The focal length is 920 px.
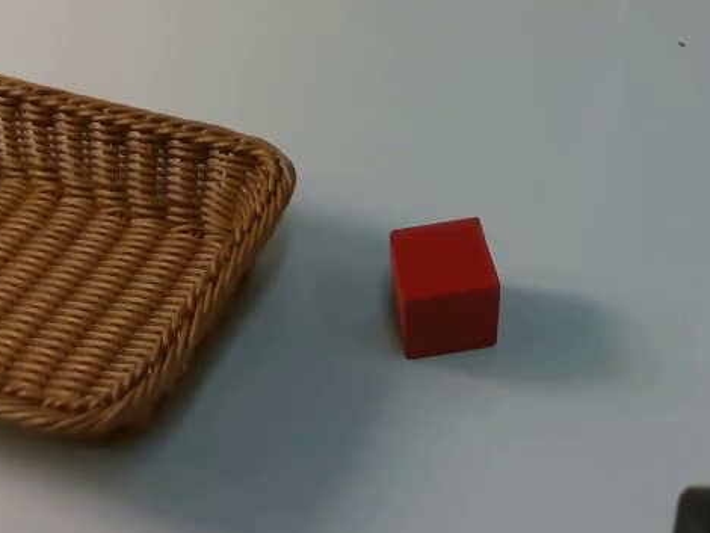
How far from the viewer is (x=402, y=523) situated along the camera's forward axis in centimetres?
42.6

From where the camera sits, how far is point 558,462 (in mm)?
442

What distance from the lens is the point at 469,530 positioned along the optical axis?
1.379 feet

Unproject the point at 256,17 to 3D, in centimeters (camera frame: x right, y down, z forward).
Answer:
(-7.7, -19.5, 73.4)

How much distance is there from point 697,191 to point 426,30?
24.9cm

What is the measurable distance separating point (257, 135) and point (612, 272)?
25.7cm

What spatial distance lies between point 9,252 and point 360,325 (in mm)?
210

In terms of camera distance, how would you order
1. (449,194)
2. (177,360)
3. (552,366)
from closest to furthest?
(177,360) < (552,366) < (449,194)

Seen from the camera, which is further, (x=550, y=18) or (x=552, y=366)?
(x=550, y=18)

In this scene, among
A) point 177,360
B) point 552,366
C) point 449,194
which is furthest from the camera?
point 449,194

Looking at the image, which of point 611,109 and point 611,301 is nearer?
point 611,301

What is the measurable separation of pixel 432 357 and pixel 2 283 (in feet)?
0.806

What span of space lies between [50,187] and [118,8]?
230mm

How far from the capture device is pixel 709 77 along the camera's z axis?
0.647 metres

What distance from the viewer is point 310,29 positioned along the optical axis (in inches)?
28.31

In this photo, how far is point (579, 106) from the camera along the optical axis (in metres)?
0.635

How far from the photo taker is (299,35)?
71.3 cm

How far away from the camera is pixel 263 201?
18.62 inches

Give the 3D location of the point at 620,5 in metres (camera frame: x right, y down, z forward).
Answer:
(0.205, -0.202, 0.718)

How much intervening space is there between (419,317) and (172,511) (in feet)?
0.498

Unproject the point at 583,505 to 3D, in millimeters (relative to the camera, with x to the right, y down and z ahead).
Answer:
(107, 112, 425)

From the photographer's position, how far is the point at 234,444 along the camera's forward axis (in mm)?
462

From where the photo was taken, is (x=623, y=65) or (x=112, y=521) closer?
(x=112, y=521)
